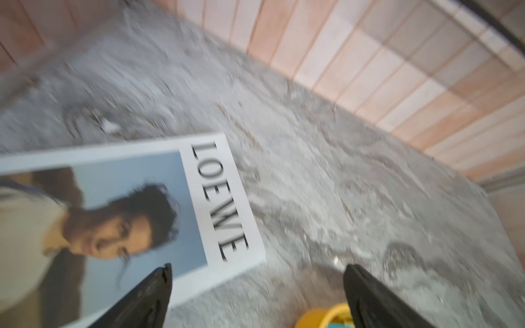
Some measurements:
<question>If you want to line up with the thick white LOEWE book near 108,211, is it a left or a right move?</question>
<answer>Left</answer>
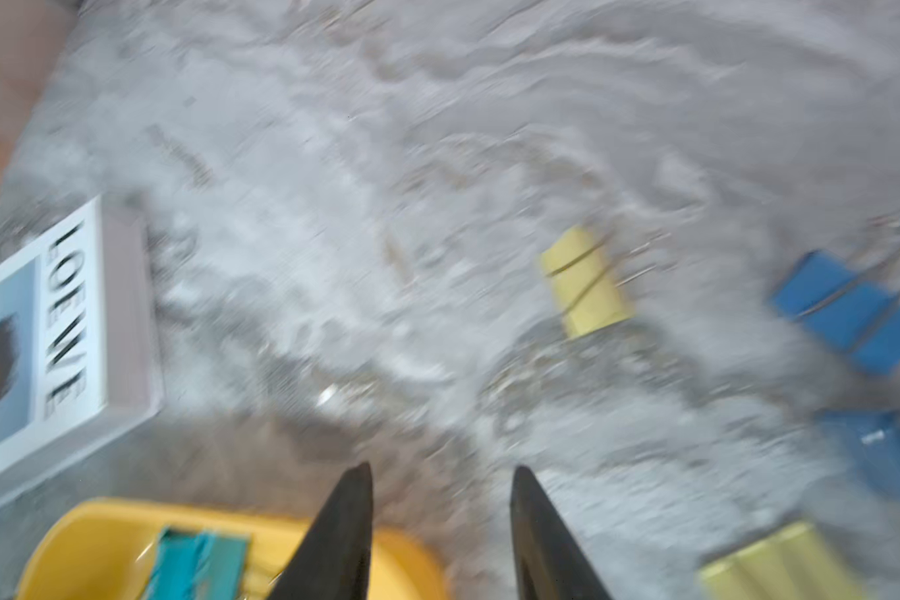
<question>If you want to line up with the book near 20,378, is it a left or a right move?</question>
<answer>Left</answer>
